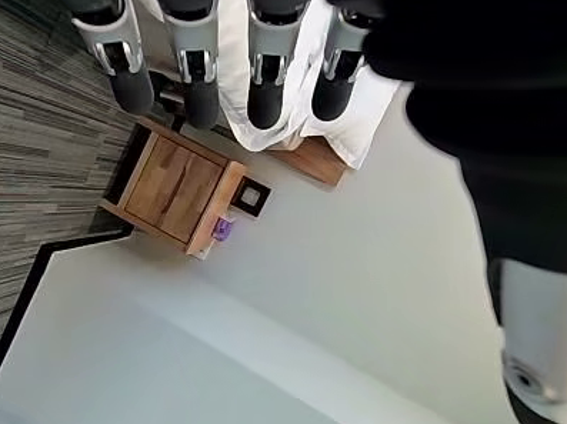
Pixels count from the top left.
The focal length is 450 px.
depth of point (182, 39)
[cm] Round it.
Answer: Roughly 14cm from the viewpoint.
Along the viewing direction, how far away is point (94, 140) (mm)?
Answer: Approximately 1409mm.
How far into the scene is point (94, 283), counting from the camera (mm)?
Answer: I'd say 1410mm.
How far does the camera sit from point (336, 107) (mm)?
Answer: Close to 188mm.
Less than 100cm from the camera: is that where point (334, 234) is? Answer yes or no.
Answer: No
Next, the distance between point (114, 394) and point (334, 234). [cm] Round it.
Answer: About 98cm, straight-line.
